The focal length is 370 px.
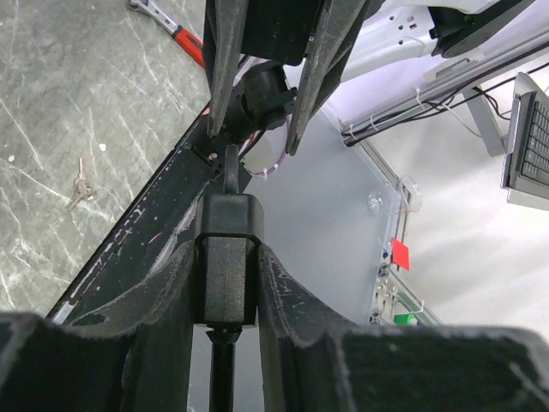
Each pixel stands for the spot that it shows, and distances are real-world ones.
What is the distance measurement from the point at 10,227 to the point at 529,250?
1.514 meters

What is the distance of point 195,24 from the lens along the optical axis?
650 mm

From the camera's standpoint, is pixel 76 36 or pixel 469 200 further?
pixel 469 200

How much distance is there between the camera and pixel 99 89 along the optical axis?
482 mm

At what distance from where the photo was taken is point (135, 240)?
1.507ft

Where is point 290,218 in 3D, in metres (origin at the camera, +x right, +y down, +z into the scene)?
(0.027, 0.022, 0.678)

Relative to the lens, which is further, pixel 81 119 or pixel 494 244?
pixel 494 244

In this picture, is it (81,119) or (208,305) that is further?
(81,119)

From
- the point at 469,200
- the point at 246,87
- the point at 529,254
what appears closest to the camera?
the point at 246,87

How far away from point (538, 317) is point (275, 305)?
1969 mm

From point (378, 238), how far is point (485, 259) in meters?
0.813

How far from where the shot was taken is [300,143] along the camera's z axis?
76.5cm

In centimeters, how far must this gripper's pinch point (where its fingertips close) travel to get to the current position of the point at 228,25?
10.2

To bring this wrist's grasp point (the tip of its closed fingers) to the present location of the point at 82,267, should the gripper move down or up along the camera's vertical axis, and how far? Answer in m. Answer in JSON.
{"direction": "down", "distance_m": 0.052}

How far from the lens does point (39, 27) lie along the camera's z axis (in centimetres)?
44.7

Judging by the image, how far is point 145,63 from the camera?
0.548 m

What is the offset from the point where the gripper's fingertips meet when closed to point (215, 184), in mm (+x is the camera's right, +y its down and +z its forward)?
(-75, -53, 429)

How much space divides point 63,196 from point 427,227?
1255mm

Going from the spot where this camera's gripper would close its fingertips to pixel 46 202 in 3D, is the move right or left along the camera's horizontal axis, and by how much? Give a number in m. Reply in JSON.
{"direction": "left", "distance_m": 0.240}

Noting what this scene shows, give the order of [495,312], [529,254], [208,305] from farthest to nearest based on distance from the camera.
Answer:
[495,312] → [529,254] → [208,305]

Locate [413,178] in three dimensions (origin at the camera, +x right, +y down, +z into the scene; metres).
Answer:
(0.428, -0.086, 1.181)

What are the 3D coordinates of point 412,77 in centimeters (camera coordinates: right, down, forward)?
(28.6, -26.8, 79.8)

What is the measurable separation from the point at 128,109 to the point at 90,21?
5.41 inches

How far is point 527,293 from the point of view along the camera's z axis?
5.079ft

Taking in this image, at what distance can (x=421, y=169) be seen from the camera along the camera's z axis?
115.3 centimetres

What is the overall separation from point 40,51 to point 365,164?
718 millimetres

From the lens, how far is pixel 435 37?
47.4 cm
